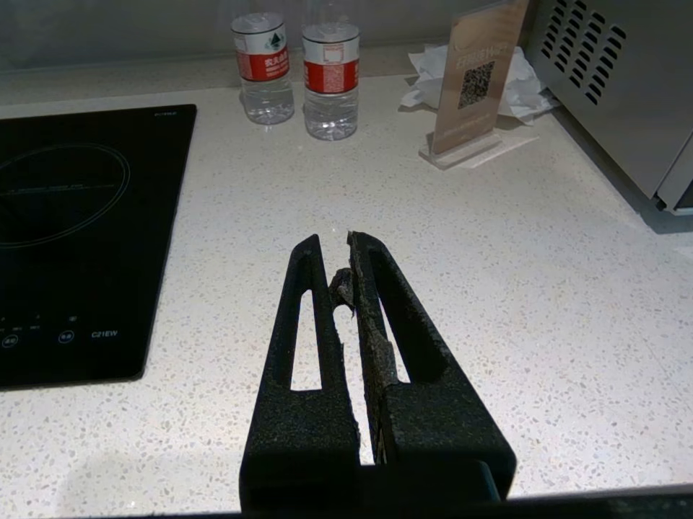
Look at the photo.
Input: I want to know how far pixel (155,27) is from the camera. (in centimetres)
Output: 61.8cm
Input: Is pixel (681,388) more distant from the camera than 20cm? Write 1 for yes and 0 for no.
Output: 1
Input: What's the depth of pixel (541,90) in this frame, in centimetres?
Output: 62.7cm
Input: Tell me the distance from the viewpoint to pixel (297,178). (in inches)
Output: 20.6in
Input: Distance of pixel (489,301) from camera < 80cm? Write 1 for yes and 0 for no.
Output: 1
